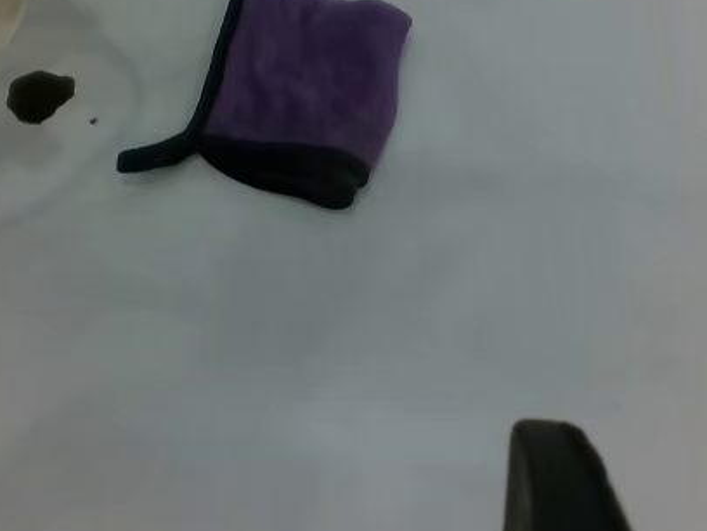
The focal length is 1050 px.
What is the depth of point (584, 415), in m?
0.49
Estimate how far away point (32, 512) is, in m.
0.49
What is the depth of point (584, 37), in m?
0.61
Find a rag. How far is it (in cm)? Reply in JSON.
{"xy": [311, 92], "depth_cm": 57.8}
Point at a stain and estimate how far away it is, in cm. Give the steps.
Pixel: (40, 96)
Edge pixels: (7, 98), (70, 98)
Span in pixels = 70 - 7 = 63 px
True span ≈ 3.6 cm
Distance from the camera = focal length * true span / span in pixels = 1050 * 3.6 / 63 = 60.0 cm
